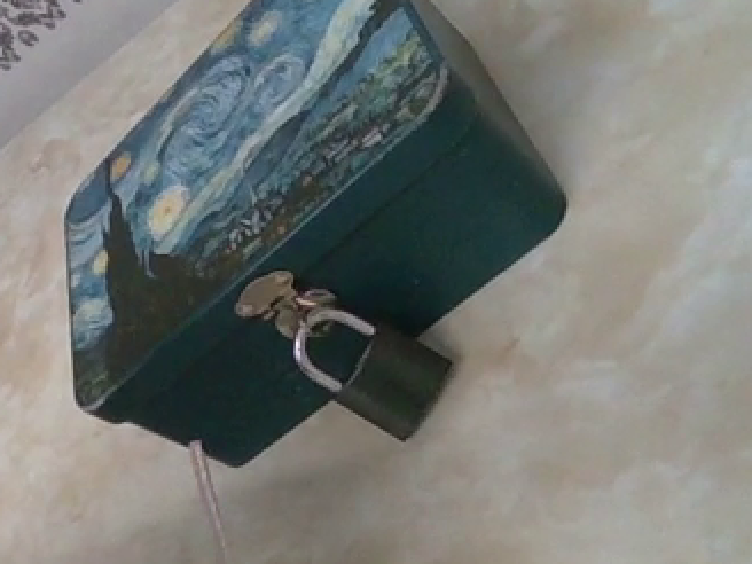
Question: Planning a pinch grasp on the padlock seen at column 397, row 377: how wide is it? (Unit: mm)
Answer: 30

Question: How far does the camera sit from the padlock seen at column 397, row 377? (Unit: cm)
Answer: 29.8

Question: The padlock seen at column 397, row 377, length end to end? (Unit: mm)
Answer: 52

